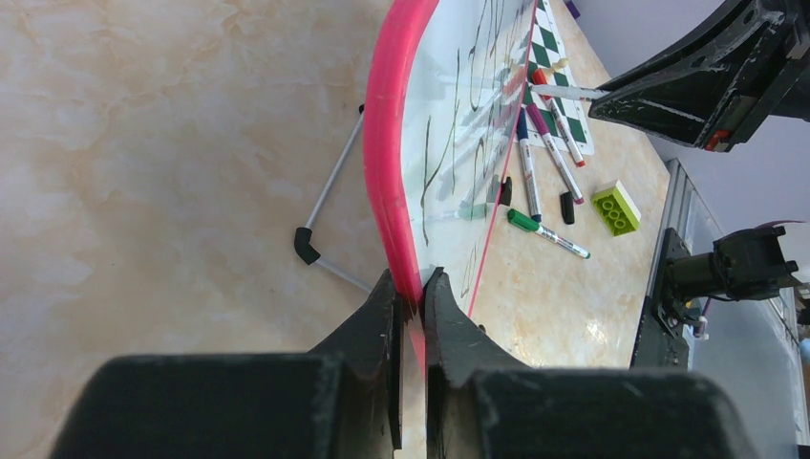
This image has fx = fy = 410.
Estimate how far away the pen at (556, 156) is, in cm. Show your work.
Actual span ≈ 14.1 cm
Endpoints: (529, 104), (582, 203)
Apparent span = √((582 - 529)² + (203 - 104)²) = 112 px
Depth = focal length × actual span / apparent span = 410 × 14.1 / 112 = 51.6 cm
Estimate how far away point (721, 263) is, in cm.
55.7
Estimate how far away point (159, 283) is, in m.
0.226
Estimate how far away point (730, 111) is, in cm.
27.1
